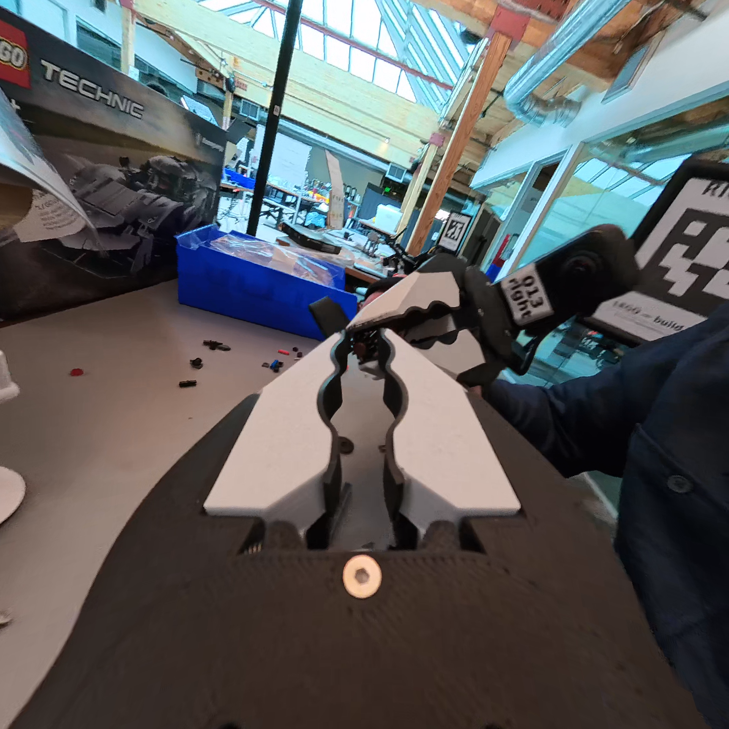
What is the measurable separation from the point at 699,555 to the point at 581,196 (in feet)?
15.921

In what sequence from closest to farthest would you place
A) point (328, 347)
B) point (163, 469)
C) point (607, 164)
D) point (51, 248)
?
point (328, 347) < point (163, 469) < point (51, 248) < point (607, 164)

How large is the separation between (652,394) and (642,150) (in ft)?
15.035

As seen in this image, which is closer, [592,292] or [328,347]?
[328,347]

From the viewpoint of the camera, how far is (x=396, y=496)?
7.3 cm

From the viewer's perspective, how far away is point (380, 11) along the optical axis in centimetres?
443.4

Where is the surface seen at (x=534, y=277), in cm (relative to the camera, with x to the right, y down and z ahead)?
(12.2, -6.2, 21.8)

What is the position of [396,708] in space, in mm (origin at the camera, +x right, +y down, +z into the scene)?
(4, 42, 37)

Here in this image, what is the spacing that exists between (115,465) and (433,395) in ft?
0.843

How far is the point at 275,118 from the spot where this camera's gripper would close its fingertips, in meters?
1.516

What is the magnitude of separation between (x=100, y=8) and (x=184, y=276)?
27.194ft

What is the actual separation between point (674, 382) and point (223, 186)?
3827mm

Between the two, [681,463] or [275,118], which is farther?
[275,118]

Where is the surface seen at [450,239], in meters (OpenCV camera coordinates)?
(0.743, -1.076, 2.630)

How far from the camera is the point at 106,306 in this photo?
40.6 cm

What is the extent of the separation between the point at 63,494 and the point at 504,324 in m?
0.330

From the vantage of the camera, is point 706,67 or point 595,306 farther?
point 706,67

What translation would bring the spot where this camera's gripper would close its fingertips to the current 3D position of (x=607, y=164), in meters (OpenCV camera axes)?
(2.886, -2.353, 3.479)

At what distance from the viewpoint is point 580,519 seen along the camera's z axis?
0.061 metres

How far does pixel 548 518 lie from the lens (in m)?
0.061

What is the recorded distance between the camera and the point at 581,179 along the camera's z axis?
12.394 ft

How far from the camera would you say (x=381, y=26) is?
4775 millimetres

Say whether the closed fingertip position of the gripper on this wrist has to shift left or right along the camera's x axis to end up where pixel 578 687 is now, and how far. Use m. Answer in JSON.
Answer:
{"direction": "right", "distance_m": 0.027}

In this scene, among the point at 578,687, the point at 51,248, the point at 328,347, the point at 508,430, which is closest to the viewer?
the point at 578,687

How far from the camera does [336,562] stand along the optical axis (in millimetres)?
51

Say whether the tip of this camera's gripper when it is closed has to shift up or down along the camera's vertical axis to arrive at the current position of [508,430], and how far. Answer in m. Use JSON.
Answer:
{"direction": "down", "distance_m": 0.033}

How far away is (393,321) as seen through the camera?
15.0 centimetres
